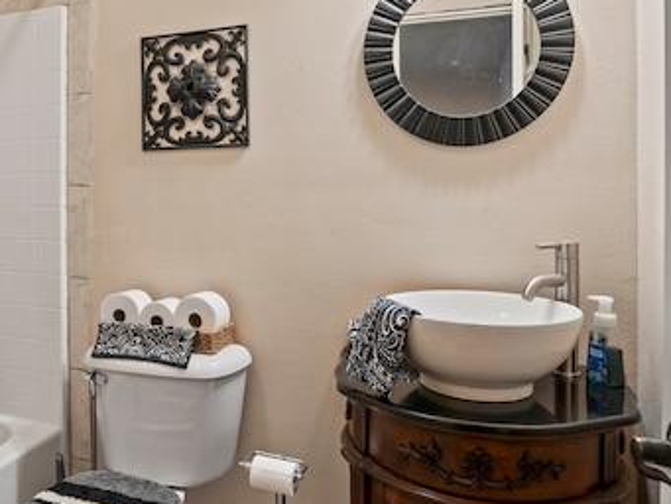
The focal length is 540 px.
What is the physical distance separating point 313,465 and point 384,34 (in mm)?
1253

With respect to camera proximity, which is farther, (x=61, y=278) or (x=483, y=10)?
(x=61, y=278)

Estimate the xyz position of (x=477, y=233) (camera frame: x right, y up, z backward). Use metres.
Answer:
(0.36, 0.06, -1.53)

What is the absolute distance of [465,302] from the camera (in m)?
1.47

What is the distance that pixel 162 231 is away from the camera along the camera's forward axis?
170 centimetres

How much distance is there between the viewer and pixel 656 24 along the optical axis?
1272 millimetres

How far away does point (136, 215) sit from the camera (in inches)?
67.3

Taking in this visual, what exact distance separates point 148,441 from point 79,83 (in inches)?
45.9

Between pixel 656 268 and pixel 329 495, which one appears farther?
pixel 329 495

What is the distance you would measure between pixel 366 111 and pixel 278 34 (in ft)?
1.18

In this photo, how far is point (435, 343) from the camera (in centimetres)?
117

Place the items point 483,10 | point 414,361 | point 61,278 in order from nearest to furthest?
point 414,361, point 483,10, point 61,278

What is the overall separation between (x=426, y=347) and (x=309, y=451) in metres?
0.68

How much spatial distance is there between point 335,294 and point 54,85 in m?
1.18

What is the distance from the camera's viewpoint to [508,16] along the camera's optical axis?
1461 millimetres

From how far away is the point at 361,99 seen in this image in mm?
1553

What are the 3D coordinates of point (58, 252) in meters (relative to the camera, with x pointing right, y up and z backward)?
(-0.95, -0.01, -1.73)

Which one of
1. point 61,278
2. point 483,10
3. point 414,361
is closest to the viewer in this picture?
point 414,361

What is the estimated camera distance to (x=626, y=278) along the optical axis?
1.48 m

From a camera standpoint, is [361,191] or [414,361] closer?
[414,361]

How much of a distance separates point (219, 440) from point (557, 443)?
0.88 meters

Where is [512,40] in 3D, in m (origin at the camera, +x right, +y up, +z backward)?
(0.45, 0.56, -1.47)

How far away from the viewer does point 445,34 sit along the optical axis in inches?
58.7
